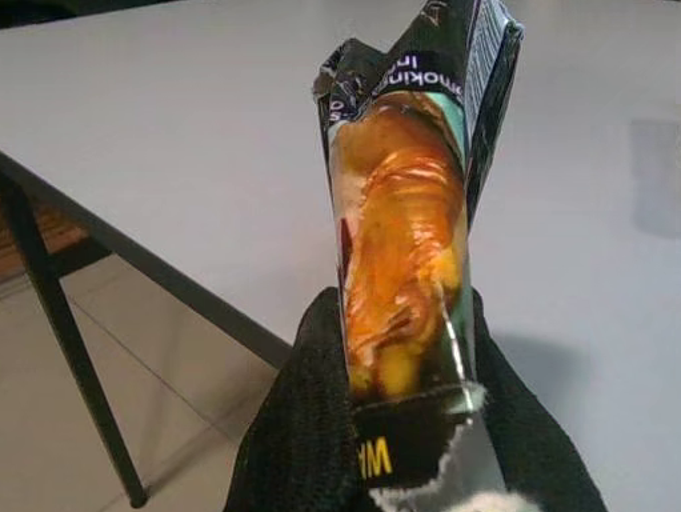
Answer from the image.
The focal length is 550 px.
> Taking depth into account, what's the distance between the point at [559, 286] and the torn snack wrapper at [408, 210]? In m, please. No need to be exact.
0.16 meters
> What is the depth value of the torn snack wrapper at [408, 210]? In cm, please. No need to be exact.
6 centimeters
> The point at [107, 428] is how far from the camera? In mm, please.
769 millimeters
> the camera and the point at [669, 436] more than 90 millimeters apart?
Yes
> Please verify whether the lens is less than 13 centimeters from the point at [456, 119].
Yes
